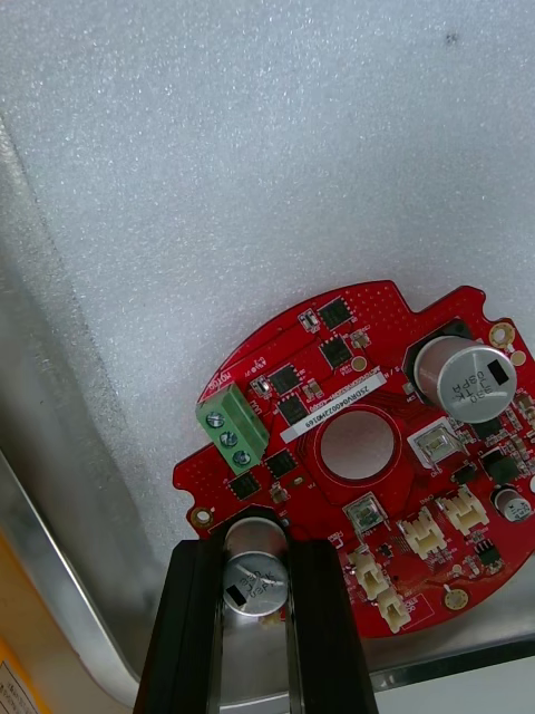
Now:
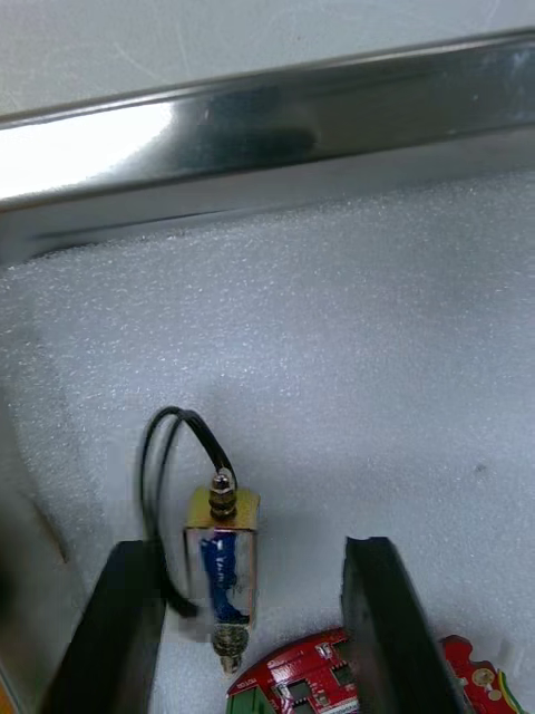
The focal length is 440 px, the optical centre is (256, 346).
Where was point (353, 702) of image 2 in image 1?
[352, 390]
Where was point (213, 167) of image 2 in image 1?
out of view
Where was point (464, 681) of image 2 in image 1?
[480, 343]
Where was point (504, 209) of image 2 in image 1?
out of view
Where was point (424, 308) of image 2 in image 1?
out of view
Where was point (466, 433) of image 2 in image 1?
out of view
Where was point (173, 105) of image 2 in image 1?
out of view
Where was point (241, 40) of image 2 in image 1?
out of view
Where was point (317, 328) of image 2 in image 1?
out of view
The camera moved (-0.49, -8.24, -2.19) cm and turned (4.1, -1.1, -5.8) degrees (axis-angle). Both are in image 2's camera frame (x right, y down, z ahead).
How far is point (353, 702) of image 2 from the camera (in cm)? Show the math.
In image 1: (352, 390)
Lens distortion: too large to triangulate
Depth by eye: about 12.4 cm
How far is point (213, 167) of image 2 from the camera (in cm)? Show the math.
In image 1: out of view, so can't triangulate
Depth by eye: about 6.1 cm
